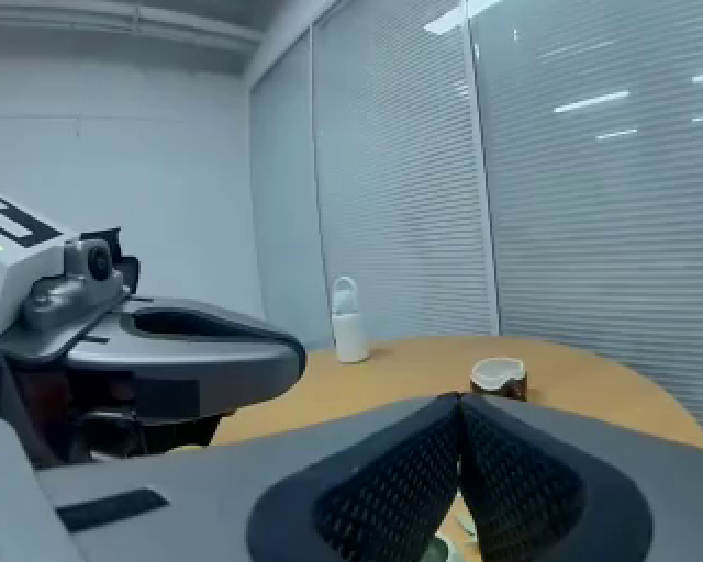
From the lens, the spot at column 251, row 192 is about 8.9 ft away.
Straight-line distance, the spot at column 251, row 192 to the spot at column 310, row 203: 3.4 ft.
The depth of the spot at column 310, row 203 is 6.2 ft.
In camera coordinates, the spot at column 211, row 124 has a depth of 8.4 ft.
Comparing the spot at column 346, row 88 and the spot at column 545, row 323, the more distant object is the spot at column 346, row 88.
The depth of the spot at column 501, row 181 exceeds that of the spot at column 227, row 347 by 2.5 ft.
